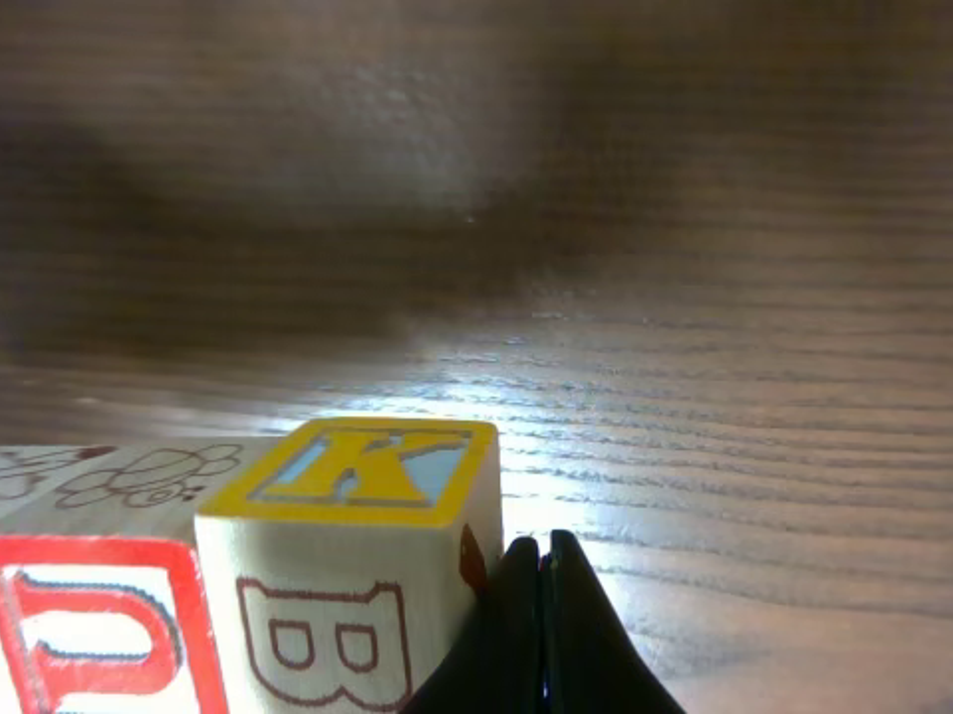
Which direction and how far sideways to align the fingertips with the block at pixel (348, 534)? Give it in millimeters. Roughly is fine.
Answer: left 20mm
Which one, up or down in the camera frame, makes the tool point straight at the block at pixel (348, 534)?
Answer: up
